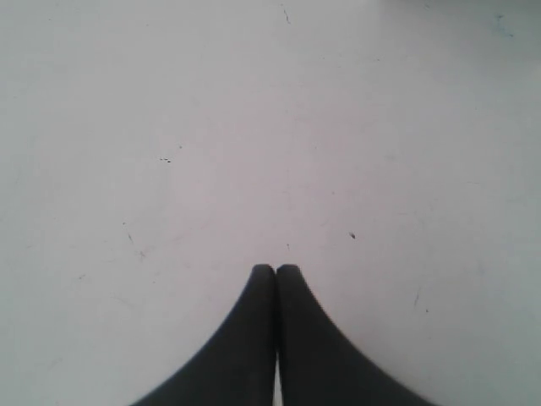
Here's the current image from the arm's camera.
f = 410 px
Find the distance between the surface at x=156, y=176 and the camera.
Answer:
11.2 inches
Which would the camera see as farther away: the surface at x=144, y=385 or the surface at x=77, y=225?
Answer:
The surface at x=77, y=225
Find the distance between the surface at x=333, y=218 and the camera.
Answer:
10.1 inches
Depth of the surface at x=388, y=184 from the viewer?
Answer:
10.8 inches
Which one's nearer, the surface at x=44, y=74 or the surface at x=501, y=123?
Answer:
The surface at x=501, y=123
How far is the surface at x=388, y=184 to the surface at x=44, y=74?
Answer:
12.1 inches
